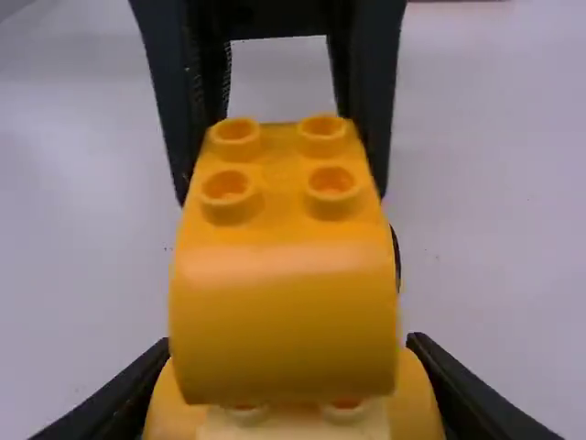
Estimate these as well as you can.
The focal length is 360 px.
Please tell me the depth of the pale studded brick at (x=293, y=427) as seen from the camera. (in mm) Estimated at 59 mm.
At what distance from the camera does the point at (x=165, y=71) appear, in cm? I'd say 7.1 cm.
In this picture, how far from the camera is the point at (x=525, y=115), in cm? Estimated at 20.2 cm.
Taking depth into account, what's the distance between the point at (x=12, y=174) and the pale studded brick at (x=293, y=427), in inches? I get 7.6 in.
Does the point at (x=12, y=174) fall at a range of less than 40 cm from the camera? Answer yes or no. yes
